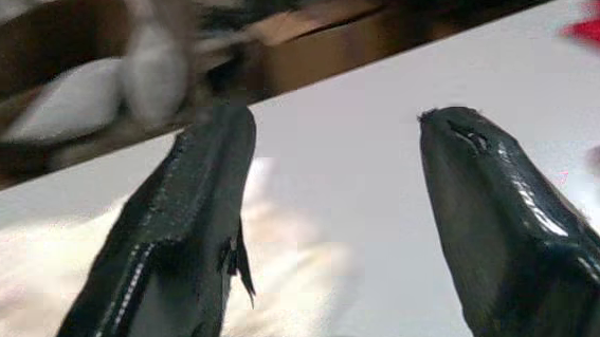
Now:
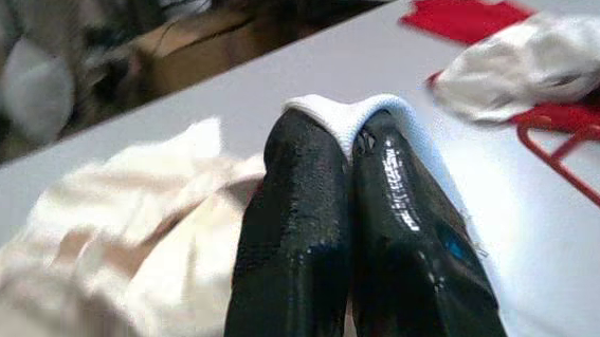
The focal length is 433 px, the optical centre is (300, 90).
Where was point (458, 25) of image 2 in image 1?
out of view
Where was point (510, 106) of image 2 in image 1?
out of view
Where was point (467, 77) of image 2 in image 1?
out of view
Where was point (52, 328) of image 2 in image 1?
out of view
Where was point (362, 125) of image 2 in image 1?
moved
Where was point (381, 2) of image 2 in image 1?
out of view
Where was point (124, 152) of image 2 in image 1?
hidden
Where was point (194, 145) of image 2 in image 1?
hidden
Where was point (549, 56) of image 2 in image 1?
out of view
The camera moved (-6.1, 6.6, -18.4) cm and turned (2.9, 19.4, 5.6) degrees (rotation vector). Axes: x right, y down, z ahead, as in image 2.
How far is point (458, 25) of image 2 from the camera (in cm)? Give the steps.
Same point in image 1: out of view, so can't triangulate
Depth by eye: about 79.6 cm
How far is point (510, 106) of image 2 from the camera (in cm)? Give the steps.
Same point in image 1: out of view, so can't triangulate
Depth by eye: about 54.1 cm
